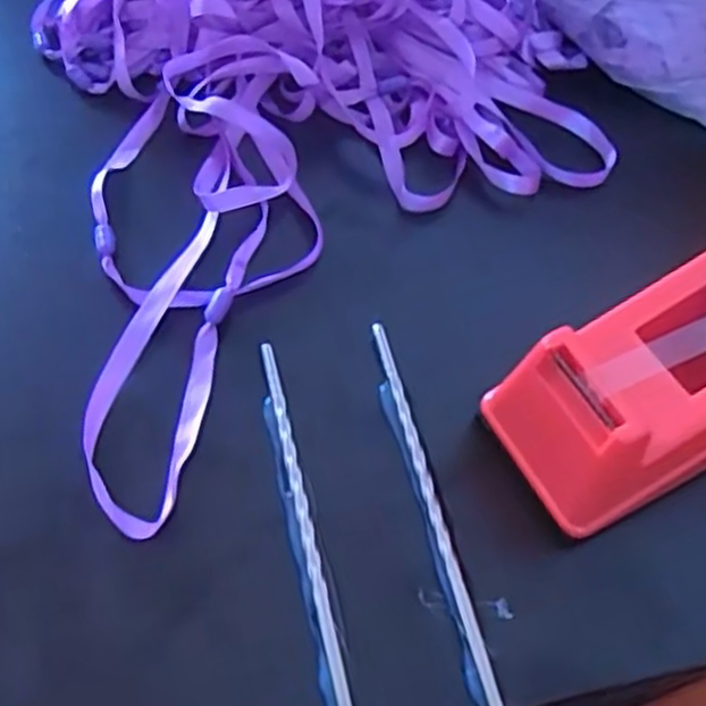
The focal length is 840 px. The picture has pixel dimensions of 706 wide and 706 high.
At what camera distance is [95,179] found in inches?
15.54

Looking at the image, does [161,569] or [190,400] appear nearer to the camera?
[161,569]

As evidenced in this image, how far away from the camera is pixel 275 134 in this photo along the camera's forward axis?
1.329 ft

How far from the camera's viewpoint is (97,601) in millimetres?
304

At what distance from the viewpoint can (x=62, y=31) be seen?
1.406ft

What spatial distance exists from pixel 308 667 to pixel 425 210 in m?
0.209

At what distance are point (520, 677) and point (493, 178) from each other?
221mm

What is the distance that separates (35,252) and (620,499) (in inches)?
10.40

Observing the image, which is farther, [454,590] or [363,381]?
[363,381]

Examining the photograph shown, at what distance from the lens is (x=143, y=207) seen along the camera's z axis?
38.9cm

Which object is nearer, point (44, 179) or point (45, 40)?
point (44, 179)

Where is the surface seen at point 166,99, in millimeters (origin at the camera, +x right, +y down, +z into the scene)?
(-99, -134, 420)

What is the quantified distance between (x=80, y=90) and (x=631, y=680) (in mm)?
363

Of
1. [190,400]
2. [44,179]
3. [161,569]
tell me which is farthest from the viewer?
[44,179]

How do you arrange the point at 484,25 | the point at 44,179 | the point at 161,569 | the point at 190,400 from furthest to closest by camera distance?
the point at 484,25 → the point at 44,179 → the point at 190,400 → the point at 161,569

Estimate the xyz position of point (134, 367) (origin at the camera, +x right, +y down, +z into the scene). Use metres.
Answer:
(-0.090, 0.004, 0.345)

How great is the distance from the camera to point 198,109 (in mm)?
395

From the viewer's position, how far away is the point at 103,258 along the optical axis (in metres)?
0.369

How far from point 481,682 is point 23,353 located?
21.5 cm

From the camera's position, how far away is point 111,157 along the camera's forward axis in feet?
1.310

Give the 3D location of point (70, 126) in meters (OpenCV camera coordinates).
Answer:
(-0.149, -0.119, 0.417)

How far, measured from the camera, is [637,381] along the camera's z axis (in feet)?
0.965

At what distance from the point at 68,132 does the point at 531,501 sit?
0.283 metres
